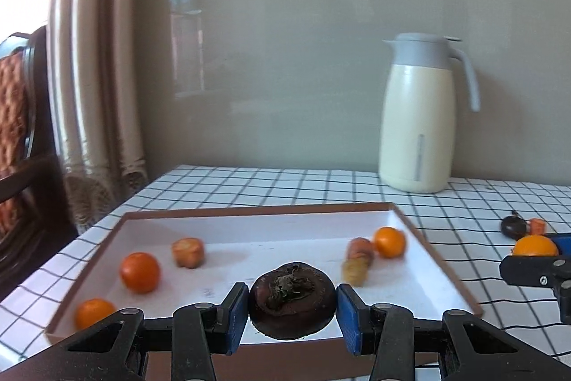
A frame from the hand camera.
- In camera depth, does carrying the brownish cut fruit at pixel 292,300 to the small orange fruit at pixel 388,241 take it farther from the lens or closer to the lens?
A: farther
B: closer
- A
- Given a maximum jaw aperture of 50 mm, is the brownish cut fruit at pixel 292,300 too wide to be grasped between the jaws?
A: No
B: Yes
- A
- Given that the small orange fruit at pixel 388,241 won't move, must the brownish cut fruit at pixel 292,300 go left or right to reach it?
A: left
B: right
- B
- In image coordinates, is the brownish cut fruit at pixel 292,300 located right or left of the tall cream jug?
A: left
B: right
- A
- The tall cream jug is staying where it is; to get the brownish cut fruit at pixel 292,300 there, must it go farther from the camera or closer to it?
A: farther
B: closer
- A
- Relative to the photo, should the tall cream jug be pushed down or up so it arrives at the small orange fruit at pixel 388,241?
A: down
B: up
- A
